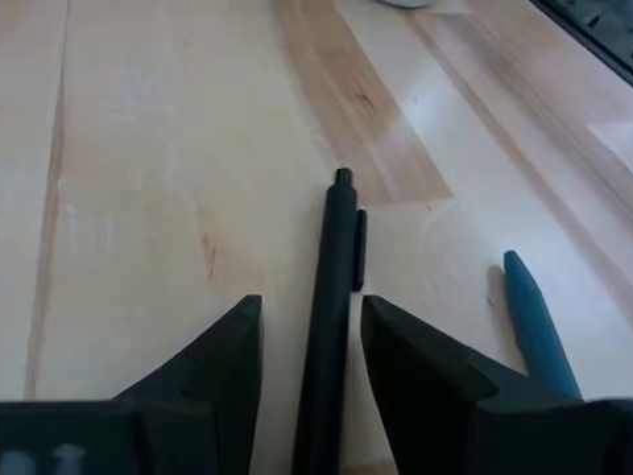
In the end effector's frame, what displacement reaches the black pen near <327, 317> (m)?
It needs 0.004 meters to the right, 0.000 meters down and 0.001 meters back.
